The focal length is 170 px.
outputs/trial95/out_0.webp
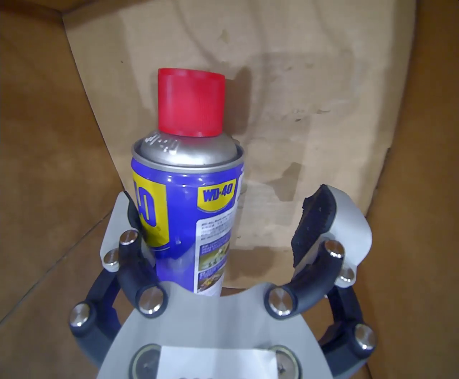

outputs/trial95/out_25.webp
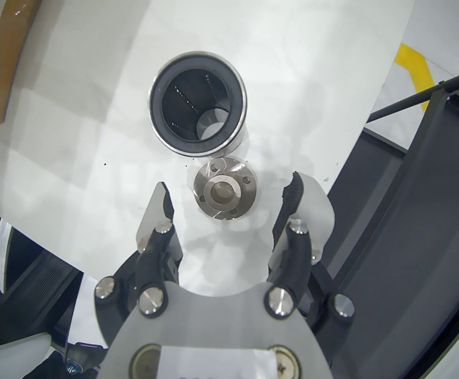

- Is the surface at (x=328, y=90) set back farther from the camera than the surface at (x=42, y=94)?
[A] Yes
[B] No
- B
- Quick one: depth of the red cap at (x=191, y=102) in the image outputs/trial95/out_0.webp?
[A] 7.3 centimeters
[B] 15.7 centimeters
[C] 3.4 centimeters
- A
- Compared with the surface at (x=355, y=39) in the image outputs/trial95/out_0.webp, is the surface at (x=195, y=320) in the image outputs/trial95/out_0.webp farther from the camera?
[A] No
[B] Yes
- A
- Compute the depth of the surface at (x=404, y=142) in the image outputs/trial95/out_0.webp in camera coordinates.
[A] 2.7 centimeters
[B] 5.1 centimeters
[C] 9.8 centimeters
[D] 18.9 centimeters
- C
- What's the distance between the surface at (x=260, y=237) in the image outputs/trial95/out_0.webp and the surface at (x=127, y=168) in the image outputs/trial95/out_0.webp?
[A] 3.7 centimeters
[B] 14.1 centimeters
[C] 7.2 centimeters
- B
